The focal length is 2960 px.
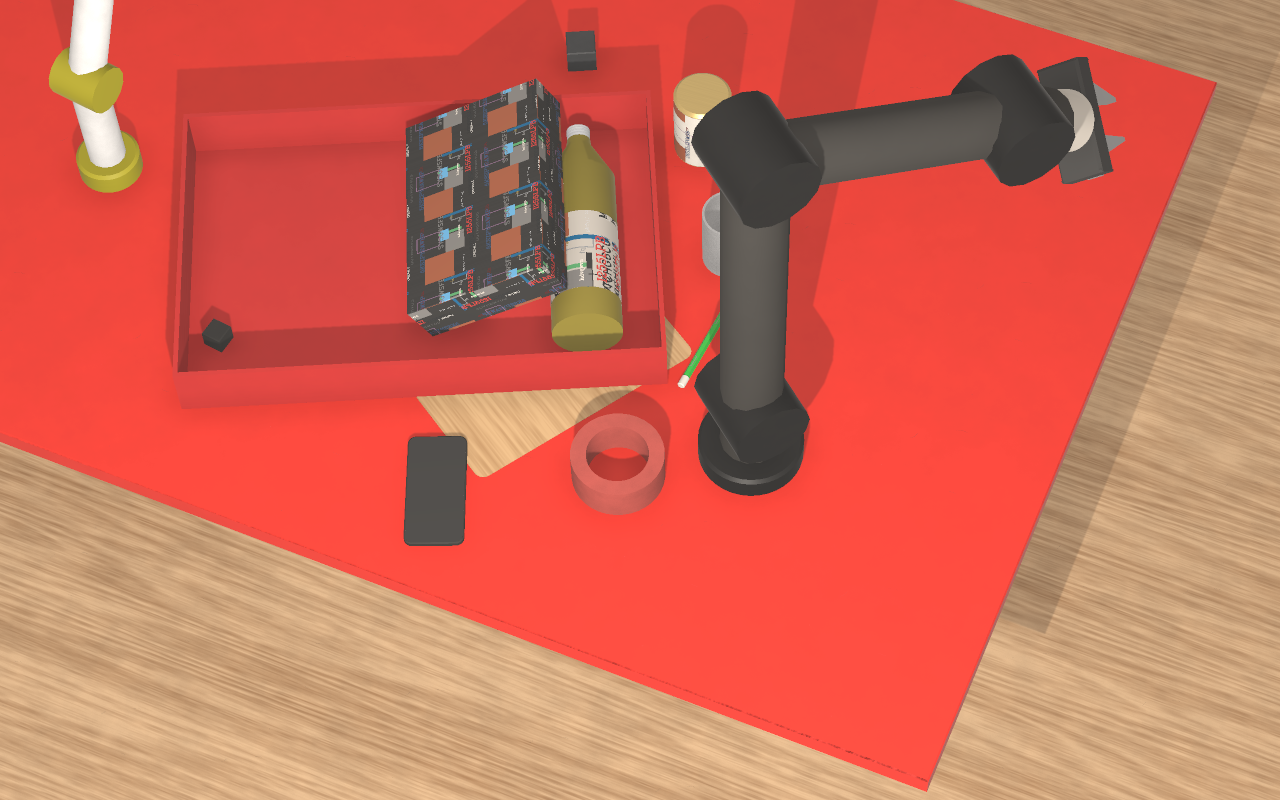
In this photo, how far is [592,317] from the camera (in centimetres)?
361.4

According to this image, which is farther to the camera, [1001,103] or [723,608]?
[723,608]

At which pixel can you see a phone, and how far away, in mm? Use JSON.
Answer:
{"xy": [435, 491], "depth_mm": 3572}

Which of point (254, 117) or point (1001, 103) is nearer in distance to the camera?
point (1001, 103)

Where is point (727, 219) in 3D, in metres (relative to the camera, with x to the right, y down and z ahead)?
(0.093, -0.192, 3.154)

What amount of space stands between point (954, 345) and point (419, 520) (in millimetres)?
700

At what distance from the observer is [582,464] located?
3542 millimetres

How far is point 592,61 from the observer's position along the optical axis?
153.63 inches

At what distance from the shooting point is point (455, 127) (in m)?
3.761

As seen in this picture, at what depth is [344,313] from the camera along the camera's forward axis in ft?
12.202

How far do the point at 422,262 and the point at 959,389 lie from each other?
2.240 feet

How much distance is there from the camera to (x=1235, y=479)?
4.279m

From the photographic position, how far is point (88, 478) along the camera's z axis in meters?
4.321

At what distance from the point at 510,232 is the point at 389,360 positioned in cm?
22.4

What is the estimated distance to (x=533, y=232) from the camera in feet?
11.848

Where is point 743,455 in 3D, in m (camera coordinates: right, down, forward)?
(0.122, 0.065, 3.482)

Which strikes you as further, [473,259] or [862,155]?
[473,259]

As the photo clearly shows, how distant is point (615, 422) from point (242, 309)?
0.514 metres
